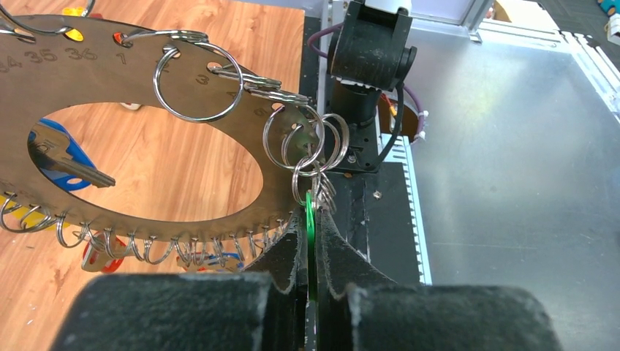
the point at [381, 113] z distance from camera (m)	0.463
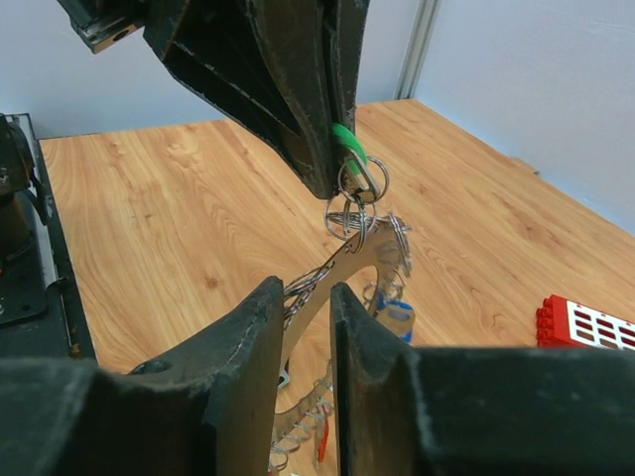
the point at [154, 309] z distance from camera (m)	0.395
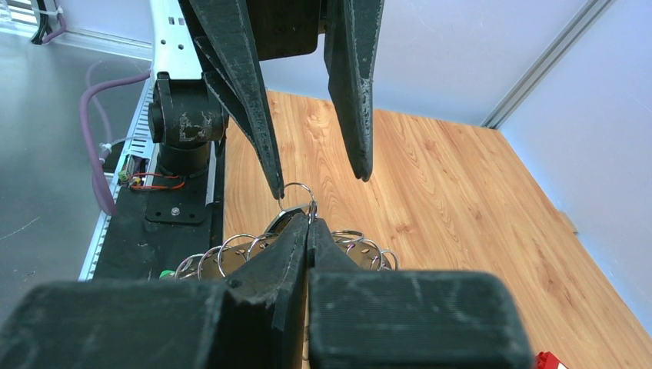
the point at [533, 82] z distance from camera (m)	0.803
